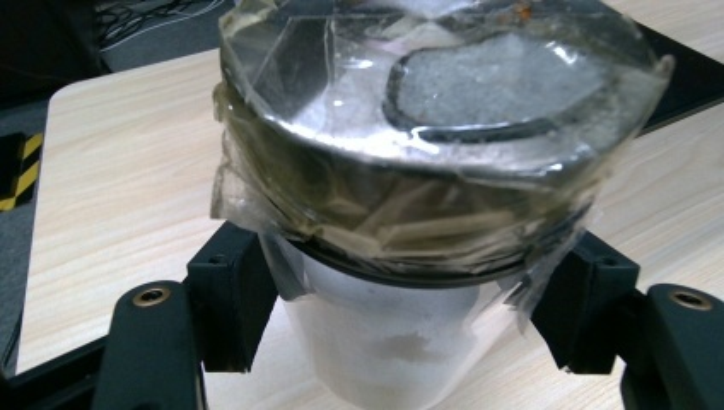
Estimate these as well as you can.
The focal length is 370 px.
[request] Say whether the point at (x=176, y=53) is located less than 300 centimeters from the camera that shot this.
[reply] Yep.
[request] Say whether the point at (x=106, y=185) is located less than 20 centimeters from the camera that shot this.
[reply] Nope.
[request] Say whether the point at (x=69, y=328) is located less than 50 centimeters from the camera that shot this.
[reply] Yep.
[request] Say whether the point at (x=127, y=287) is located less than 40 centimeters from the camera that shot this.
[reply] Yep.
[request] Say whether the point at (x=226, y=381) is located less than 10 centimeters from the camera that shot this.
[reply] Nope.
